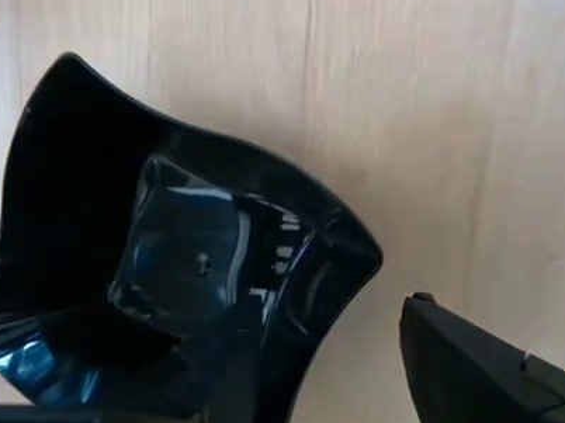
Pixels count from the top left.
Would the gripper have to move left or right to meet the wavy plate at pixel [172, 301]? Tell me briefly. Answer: It's left for the wavy plate at pixel [172, 301].
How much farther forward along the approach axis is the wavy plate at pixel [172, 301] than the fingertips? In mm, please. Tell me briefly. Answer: Estimated 10 mm.
